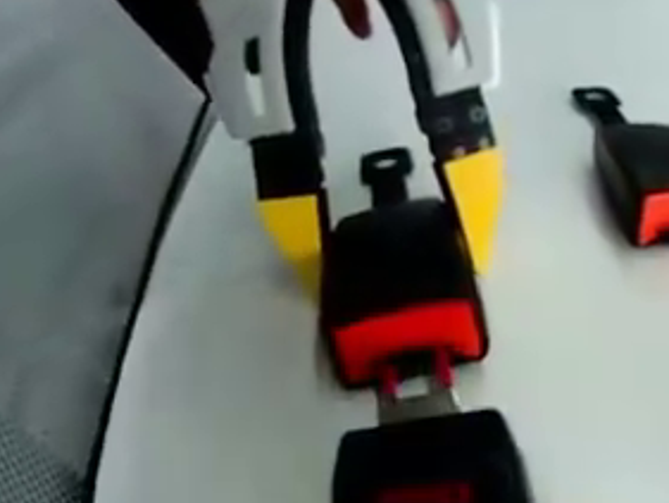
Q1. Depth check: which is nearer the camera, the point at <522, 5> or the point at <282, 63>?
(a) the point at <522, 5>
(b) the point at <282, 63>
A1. (b) the point at <282, 63>

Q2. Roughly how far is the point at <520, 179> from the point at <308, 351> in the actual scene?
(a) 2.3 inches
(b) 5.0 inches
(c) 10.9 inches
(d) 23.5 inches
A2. (b) 5.0 inches

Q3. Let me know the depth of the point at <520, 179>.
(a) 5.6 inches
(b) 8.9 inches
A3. (b) 8.9 inches

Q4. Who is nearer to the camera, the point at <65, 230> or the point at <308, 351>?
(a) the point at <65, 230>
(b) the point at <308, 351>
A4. (b) the point at <308, 351>

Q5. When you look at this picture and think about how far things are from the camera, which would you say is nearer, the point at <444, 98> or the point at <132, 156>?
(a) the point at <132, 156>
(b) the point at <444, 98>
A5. (b) the point at <444, 98>

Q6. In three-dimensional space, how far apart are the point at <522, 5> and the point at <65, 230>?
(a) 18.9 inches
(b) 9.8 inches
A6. (a) 18.9 inches

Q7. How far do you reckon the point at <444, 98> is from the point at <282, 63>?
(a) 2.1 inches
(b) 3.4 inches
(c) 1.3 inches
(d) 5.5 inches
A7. (a) 2.1 inches

